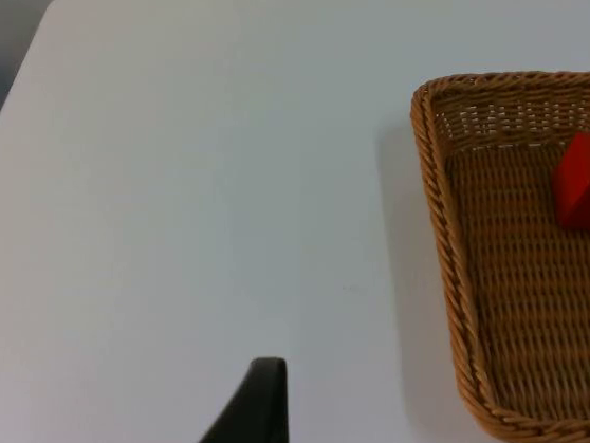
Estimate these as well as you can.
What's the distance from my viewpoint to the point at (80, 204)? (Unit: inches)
21.4 inches, roughly.

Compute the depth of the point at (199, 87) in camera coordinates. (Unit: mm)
The point at (199, 87) sits about 637 millimetres away.

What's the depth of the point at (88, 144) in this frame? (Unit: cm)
It's about 59.2 centimetres away.

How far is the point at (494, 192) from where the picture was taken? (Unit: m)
Its depth is about 0.509 metres.

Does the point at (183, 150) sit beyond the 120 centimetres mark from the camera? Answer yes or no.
no

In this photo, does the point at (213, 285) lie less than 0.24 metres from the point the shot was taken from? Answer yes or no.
no

